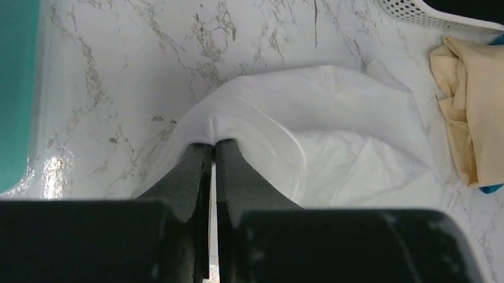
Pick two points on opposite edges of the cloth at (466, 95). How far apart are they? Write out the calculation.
True size ≈ 23.9 cm
Opposite edges: (466, 42), (466, 184)
Size in the image = 184 - 42 = 142 px
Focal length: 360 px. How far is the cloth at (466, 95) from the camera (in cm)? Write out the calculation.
Depth = focal length * true size / size in the image = 360 * 23.9 / 142 = 60.6 cm
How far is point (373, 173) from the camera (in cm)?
44.4
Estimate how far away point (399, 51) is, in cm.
60.1
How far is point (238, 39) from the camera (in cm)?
51.5
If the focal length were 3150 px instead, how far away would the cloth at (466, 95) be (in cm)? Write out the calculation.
Depth = focal length * true size / size in the image = 3150 * 23.9 / 142 = 530.2 cm
